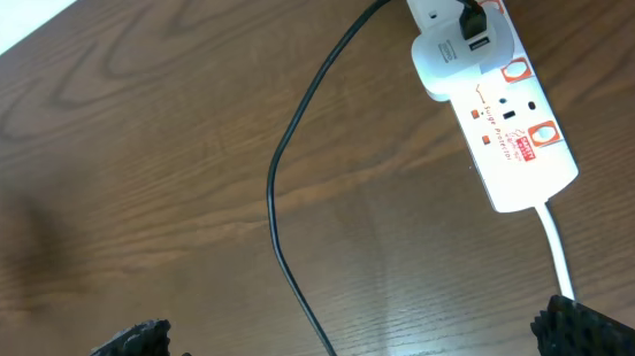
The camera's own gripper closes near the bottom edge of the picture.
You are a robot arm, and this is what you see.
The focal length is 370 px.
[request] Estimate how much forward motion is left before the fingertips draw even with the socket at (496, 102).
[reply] The forward offset of the socket at (496, 102) from the gripper's fingertips along the approach axis is 22.4cm.
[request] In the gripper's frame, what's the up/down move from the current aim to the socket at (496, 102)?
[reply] Relative to where the jaws point in the wrist view, the socket at (496, 102) is 2.4cm up.
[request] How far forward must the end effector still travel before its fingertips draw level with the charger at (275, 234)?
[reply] The axial distance from the jaws to the charger at (275, 234) is 25.2cm.
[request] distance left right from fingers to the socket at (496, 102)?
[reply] With respect to the gripper tips, the lateral displacement of the socket at (496, 102) is 11.9cm right.
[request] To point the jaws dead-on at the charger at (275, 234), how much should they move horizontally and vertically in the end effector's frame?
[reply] The in-plane displacement from the gripper axis to the charger at (275, 234) amounts to 6.6cm left and 10.9cm down.
